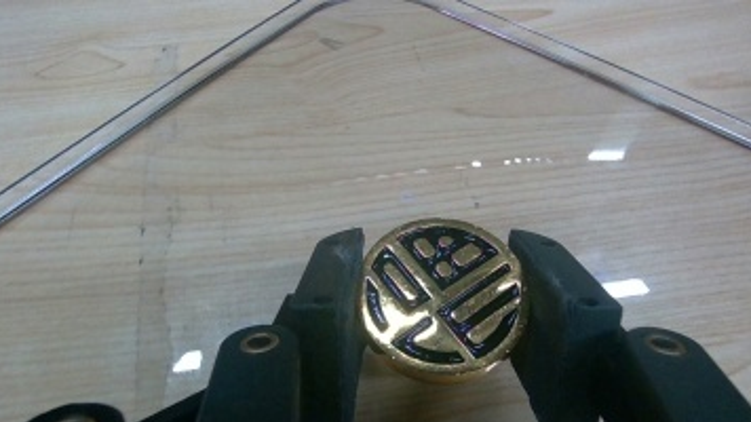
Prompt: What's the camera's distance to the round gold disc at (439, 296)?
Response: 7.5 cm.

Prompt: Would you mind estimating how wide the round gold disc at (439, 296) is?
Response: 2.6 cm.

